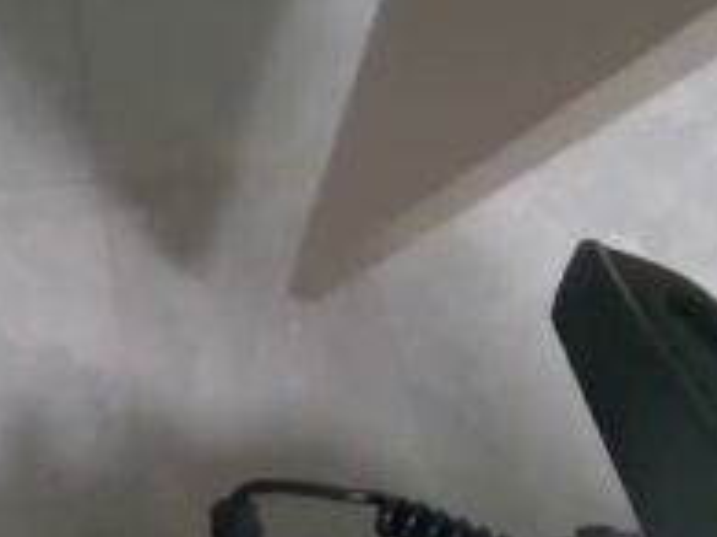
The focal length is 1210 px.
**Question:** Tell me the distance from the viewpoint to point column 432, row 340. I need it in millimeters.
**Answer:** 865 mm

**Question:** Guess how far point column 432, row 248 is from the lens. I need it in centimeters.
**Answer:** 87.9 cm

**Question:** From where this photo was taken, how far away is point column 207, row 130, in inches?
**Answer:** 33.0 in

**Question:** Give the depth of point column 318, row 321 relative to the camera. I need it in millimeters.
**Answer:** 834 mm

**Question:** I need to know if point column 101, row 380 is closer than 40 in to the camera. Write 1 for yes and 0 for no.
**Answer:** 1

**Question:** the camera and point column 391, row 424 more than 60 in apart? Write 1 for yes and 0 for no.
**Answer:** 0

